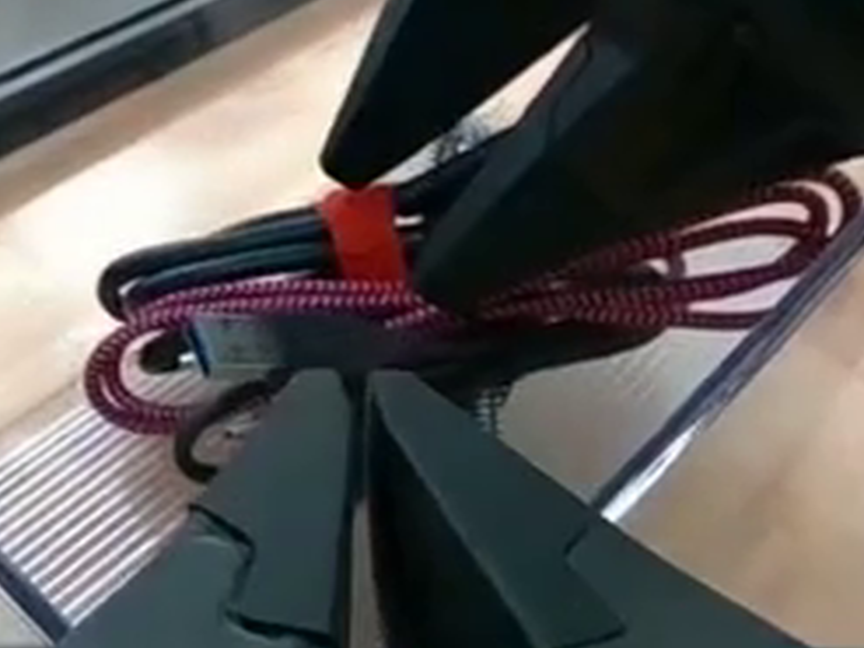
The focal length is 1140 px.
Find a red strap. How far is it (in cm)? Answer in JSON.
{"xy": [355, 208], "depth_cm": 22.1}
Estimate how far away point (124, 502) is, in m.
0.244
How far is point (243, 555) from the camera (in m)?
0.069
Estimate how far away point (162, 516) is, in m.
0.241
